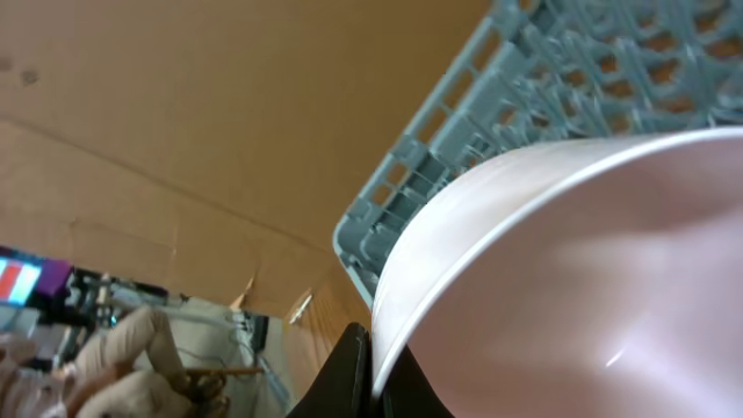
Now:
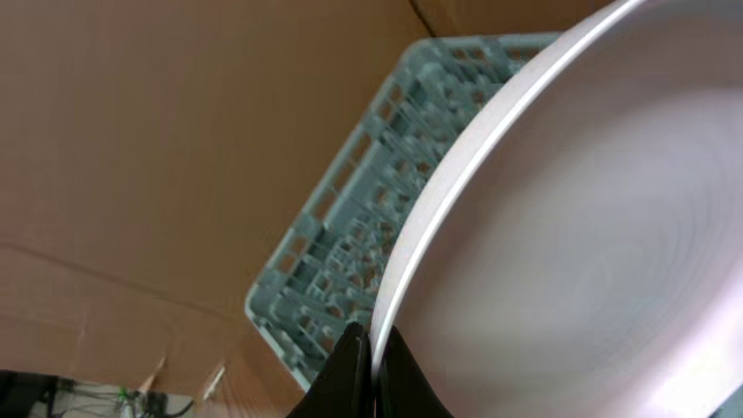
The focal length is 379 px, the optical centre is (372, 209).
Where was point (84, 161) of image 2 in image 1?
[160, 63]
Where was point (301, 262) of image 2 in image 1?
[398, 195]
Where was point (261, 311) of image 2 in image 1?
[350, 247]
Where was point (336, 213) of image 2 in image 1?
[446, 135]
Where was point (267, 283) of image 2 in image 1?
[358, 216]
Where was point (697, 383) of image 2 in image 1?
out of view
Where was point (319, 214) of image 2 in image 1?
[425, 137]
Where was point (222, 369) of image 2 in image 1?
[309, 297]
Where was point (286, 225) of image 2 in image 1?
[383, 151]
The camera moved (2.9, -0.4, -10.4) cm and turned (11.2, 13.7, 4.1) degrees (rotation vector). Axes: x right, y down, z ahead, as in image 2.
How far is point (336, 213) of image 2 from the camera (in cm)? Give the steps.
Match in image 1: (446, 135)
Lens distortion: small
Without the rotation = (446, 135) rotated by (-11.2, -13.7, -4.1) degrees = (351, 209)
Disparity in x = 351 − 336 = 15 px
Pixels from centre = 351 − 372 = -21 px
Depth = (focal length × move right − pixels from centre × move ahead) ÷ disparity = (379 × 2.9 − (-21) × (-10.4)) ÷ 15 = (1099.1 − 218.4) ÷ 15 = 880.7 ÷ 15 = 58.7 cm
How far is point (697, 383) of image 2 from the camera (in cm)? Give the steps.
Match in image 1: out of view, so can't triangulate
Depth ≈ 15.2 cm
